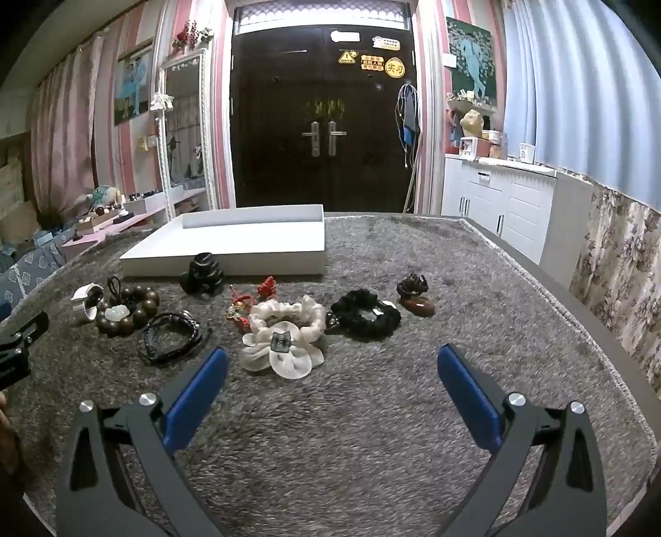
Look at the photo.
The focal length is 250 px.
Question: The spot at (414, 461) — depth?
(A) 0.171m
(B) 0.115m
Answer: B

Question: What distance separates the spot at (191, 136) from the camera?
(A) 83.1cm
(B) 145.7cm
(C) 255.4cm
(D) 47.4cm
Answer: B

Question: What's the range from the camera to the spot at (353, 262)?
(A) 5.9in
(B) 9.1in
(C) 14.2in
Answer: C

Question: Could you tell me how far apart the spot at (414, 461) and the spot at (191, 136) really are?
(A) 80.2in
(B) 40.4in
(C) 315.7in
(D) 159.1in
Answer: A

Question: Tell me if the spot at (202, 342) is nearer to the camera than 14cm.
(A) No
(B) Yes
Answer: A

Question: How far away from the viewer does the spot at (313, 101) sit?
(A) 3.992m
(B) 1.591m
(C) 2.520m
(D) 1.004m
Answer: B

